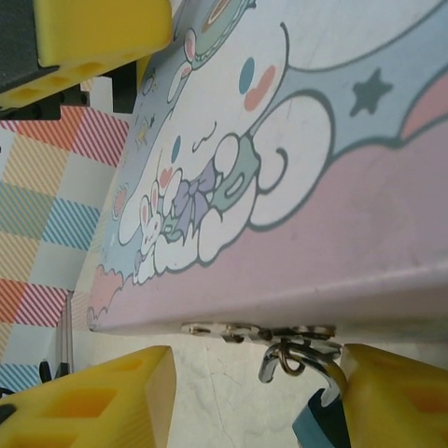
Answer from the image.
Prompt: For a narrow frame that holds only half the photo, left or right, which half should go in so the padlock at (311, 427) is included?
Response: right

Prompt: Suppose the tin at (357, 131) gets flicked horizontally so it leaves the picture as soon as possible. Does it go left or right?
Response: right

